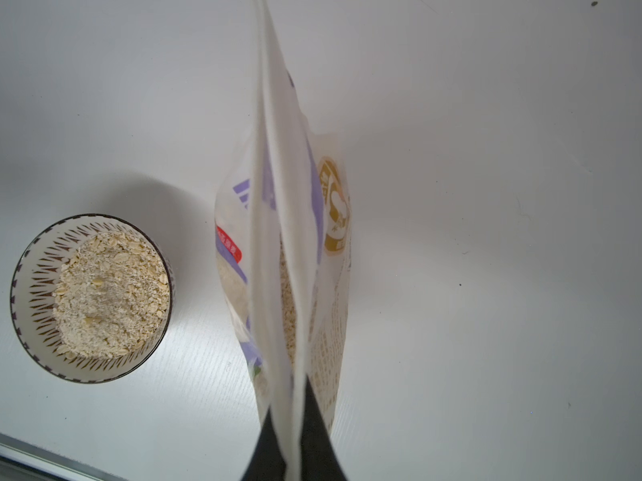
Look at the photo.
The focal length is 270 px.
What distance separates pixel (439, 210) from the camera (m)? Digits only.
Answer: 0.279
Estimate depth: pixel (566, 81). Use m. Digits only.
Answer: 0.303
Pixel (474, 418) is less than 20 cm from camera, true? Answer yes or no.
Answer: no
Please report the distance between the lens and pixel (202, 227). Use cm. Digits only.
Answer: 24.5
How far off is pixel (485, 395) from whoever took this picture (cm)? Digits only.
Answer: 28.3
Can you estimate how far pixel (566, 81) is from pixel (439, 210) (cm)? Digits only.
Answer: 18.8
